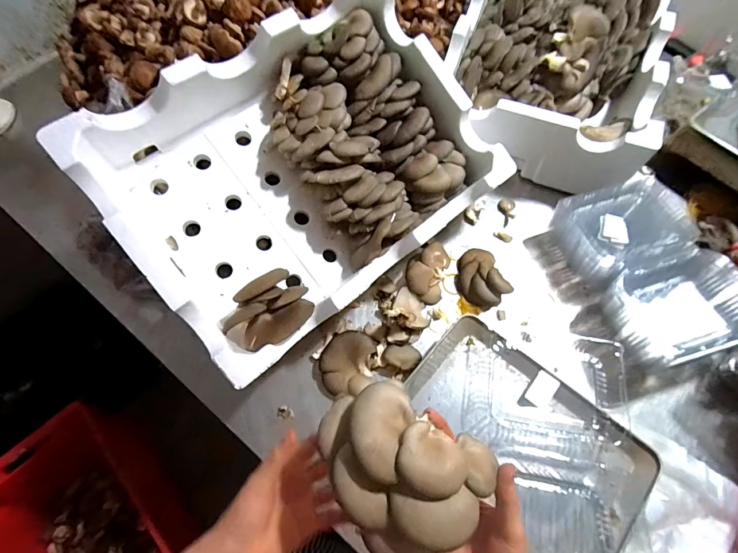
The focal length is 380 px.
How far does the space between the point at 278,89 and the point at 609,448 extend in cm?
74.2

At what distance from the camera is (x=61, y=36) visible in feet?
3.134

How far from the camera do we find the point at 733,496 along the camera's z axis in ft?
1.828

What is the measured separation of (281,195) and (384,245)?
0.213 metres

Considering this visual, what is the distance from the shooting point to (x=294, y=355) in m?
0.673

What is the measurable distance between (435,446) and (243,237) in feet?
1.630

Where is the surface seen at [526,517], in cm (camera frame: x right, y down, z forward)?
(20.2, 30.9, 49.0)

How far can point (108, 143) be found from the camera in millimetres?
541

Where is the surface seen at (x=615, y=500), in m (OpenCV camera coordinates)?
(0.315, 0.286, 0.489)

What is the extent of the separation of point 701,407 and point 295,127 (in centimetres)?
80.9

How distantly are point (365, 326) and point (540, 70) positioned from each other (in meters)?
0.623

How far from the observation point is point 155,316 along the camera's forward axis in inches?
27.88

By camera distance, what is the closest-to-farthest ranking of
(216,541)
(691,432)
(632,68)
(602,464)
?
(216,541) < (602,464) < (691,432) < (632,68)

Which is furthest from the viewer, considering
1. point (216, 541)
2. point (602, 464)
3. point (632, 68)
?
point (632, 68)

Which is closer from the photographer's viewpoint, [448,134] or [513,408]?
[513,408]

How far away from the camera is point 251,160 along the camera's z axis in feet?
2.254

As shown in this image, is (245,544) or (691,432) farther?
(691,432)

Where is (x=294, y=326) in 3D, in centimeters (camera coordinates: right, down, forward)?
(-11.3, 7.5, 58.0)

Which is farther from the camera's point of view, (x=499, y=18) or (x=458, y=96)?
(x=499, y=18)

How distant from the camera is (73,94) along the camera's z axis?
2.917 feet

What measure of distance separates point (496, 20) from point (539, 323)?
2.257 ft

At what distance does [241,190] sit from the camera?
0.674m

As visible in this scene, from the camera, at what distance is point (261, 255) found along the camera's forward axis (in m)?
0.678
